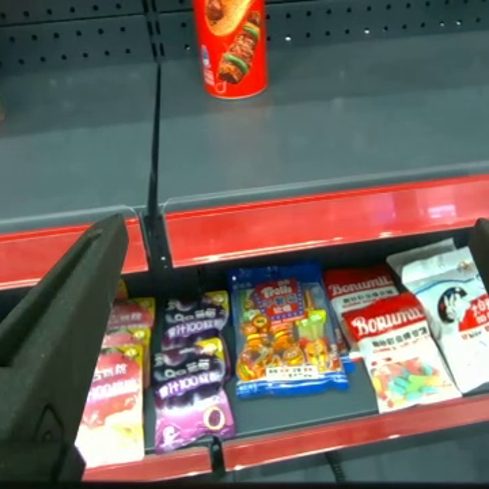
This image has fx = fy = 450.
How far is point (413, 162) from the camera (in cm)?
34.5
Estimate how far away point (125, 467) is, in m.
0.59
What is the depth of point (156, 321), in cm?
74.0
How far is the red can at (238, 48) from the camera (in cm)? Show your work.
Real size ≈ 6.2 cm
Edge pixels: (200, 50), (265, 47)
Apparent size = √((265 - 200)² + (50 - 47)²) = 65 px
Depth = focal length · real size / apparent size = 450 · 6.2 / 65 = 42.9 cm
